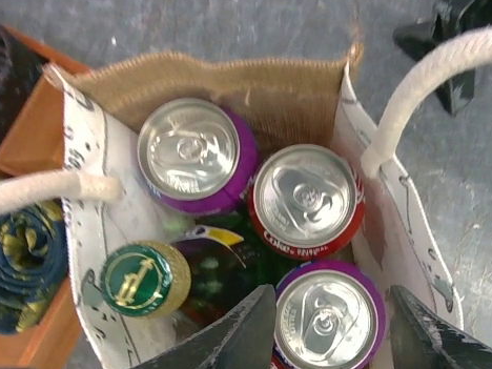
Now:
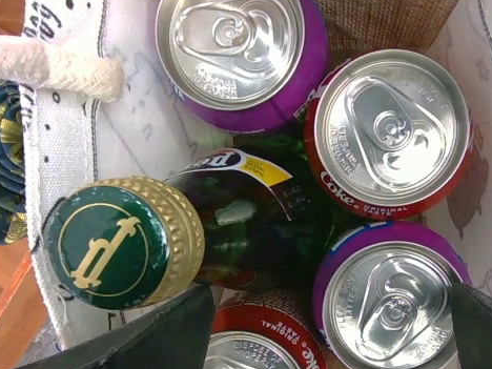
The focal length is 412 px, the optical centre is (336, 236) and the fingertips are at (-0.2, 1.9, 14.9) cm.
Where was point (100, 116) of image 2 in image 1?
[106, 214]
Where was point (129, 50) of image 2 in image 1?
[121, 170]
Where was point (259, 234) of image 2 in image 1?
[225, 279]
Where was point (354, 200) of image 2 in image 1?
[290, 247]
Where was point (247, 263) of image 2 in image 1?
[218, 299]
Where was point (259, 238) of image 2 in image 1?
[225, 281]
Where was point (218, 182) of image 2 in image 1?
[193, 246]
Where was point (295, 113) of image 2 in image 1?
[240, 194]
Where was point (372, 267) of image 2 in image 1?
[304, 293]
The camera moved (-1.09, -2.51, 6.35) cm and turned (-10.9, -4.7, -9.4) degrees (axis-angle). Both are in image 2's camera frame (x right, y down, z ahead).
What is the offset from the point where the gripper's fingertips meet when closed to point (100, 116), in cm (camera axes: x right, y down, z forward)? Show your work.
Same point in image 1: (106, 214)
Lens distortion: small
With the camera's turn undone = (106, 214) rotated by (10.9, 4.7, 9.4) degrees = (154, 102)
Disparity in x = 154 - 100 = 54 px
Pixels from centre = 154 - 336 = -182 px
Depth = (focal length * move right - pixels from centre * move ahead) / disparity = (412 * (-1.09) - (-182) * 6.35) / 54 = (-449.08 - (-1155.7)) / 54 = 706.62 / 54 = 13.1 cm
Right of the camera = (x - centre x) * depth / focal length = (100 - 336) * 13.1 / 412 = -7.5 cm
Down from the camera = (y - centre y) * depth / focal length = (116 - 236) * 13.1 / 412 = -3.8 cm
Offset = (right, down, depth) - fingertips = (-7.5, -3.8, 13.1) - (-0.2, 1.9, 14.9) = (-7.3, -5.7, -1.8) cm
Between the fingers? no
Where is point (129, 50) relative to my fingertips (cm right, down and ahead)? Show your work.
Same point in image 1: (121, 170)
Lens distortion: small
With the camera's turn undone = (121, 170) rotated by (10.9, 4.7, 9.4) degrees = (172, 58)
Disparity in x = 172 - 129 = 43 px
Pixels from centre = 172 - 336 = -164 px
Depth = (focal length * move right - pixels from centre * move ahead) / disparity = (412 * (-1.09) - (-164) * 6.35) / 43 = (-449.08 - (-1041.4)) / 43 = 592.32 / 43 = 13.8 cm
Right of the camera ~ -7.1 cm
Down from the camera ~ -6.3 cm
Offset = (right, down, depth) - fingertips = (-7.1, -6.3, 13.8) - (-0.2, 1.9, 14.9) = (-6.9, -8.2, -1.1) cm
Between the fingers? no
